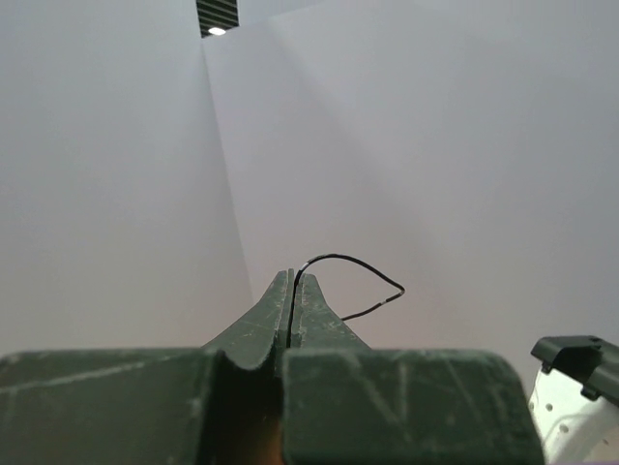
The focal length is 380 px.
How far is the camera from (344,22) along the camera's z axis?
29.88 inches

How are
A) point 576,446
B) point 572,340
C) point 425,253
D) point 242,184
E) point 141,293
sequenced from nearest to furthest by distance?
point 576,446
point 572,340
point 141,293
point 425,253
point 242,184

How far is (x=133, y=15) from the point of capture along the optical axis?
738 millimetres

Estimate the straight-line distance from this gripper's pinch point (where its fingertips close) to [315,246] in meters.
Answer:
0.767

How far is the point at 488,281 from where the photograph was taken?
0.759m

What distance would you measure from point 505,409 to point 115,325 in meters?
0.771

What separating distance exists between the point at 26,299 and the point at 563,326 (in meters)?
0.926

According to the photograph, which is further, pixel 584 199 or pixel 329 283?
pixel 329 283

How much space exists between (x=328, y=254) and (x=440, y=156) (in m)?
0.333

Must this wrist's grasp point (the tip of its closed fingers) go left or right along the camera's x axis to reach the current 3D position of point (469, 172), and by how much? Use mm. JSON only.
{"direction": "right", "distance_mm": 308}

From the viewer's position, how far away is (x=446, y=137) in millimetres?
728

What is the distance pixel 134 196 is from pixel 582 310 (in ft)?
2.872

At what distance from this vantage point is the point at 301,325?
91 mm

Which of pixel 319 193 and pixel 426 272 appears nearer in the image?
pixel 426 272

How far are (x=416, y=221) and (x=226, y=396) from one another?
786 mm

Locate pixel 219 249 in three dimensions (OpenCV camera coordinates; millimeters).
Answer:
(-230, 28, 937)

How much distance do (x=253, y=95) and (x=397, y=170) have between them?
1.257ft

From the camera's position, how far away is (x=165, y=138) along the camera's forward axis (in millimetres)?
802

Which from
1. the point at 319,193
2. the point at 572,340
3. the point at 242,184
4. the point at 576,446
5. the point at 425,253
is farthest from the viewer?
the point at 242,184

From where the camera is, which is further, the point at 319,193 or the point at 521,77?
the point at 319,193

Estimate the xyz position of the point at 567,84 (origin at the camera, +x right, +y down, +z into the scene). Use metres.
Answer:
(0.427, -0.256, 0.627)

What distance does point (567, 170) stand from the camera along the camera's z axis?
2.148 ft

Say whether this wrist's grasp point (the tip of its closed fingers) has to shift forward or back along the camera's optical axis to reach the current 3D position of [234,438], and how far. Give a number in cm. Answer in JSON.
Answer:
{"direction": "back", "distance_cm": 10.1}

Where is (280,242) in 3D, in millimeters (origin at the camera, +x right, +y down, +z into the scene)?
(-79, 12, 959)

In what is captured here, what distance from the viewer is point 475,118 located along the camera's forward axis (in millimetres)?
699

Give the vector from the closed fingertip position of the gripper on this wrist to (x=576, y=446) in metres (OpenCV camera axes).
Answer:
(0.264, 0.187, 0.217)

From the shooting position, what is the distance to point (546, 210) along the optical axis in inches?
26.87
